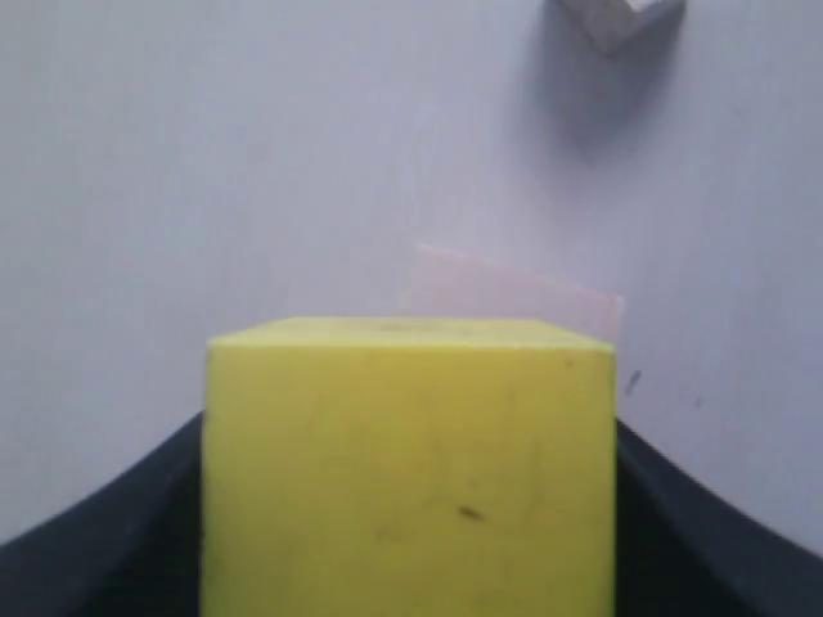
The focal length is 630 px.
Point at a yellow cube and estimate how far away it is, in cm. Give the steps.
Location: (404, 468)
Endpoints: (203, 467), (614, 467)
Span in pixels = 614 - 203 = 411 px
Physical span: about 5.4 cm
Depth = focal length * physical span / span in pixels = 630 * 5.4 / 411 = 8.3 cm
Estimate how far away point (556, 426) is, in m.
0.081
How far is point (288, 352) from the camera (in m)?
0.081
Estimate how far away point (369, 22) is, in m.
0.315
